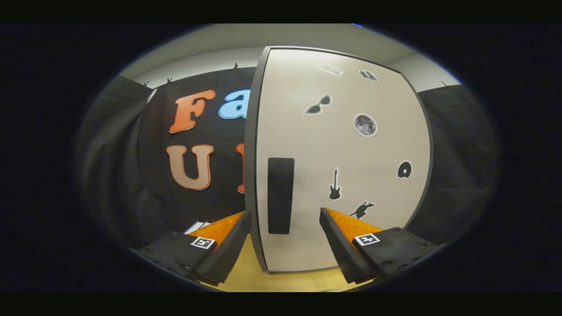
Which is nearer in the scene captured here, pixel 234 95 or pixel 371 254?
pixel 371 254

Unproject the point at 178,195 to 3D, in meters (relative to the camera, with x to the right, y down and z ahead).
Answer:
(-0.596, 0.206, 0.633)

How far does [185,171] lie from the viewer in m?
0.63

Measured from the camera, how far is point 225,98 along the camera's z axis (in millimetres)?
647

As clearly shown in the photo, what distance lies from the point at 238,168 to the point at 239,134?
0.19 meters

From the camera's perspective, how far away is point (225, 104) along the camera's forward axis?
647 mm

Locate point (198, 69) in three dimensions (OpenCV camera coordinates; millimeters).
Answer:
(-638, -803, 689)

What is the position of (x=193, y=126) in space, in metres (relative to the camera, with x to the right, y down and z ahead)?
(-0.485, -0.230, 0.636)

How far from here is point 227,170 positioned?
0.64m

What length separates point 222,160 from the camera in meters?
0.64

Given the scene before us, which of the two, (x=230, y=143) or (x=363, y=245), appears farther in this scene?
(x=230, y=143)

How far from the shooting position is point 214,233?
97mm

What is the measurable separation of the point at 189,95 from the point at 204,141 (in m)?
0.39

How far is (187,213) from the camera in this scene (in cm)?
63.8

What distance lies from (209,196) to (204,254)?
0.68 metres

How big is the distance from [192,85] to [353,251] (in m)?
1.06

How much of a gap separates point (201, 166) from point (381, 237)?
29.32 inches

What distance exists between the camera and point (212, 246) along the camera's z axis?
7.3 centimetres

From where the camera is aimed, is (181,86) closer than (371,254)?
No

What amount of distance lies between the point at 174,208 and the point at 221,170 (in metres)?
0.45

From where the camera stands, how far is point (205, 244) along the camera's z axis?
0.236 feet
